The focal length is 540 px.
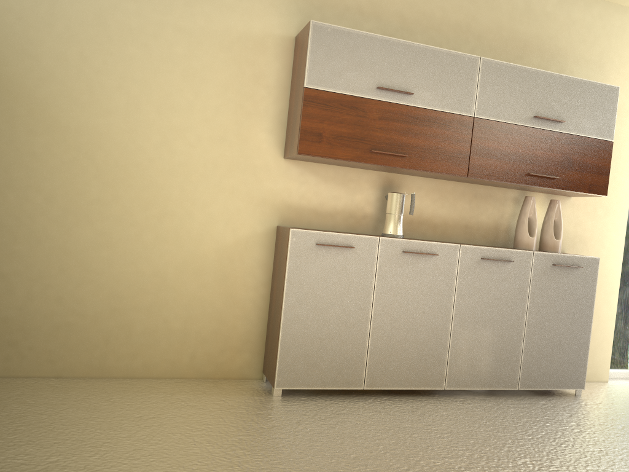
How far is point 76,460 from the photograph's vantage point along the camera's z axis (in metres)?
2.24

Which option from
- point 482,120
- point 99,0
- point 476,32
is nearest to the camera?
point 99,0

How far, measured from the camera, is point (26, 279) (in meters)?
3.13

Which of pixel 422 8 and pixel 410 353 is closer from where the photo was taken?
pixel 410 353

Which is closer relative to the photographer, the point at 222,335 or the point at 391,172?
the point at 222,335

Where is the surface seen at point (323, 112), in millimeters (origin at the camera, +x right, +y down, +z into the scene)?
(53, -737, 3245)

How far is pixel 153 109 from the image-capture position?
3286 millimetres

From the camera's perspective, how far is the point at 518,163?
3667 mm

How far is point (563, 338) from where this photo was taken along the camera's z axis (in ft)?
12.7

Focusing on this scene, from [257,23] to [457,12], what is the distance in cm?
145

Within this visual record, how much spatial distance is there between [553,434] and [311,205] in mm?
1988

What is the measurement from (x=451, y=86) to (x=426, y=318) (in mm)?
1497

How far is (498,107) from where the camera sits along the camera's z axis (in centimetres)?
360

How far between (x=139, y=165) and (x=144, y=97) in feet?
1.33

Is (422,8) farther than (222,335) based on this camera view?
Yes

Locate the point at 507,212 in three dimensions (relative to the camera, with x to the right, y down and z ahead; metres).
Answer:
(1.44, -0.18, 4.07)

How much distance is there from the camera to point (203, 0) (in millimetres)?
3332

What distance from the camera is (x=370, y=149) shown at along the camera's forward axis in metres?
3.35

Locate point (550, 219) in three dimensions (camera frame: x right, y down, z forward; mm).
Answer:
(1710, -118, 3945)

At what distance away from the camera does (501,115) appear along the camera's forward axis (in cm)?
361

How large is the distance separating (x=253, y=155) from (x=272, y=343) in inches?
46.9

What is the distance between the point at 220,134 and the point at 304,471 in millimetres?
2037

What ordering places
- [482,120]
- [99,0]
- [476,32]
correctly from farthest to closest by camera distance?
[476,32] → [482,120] → [99,0]
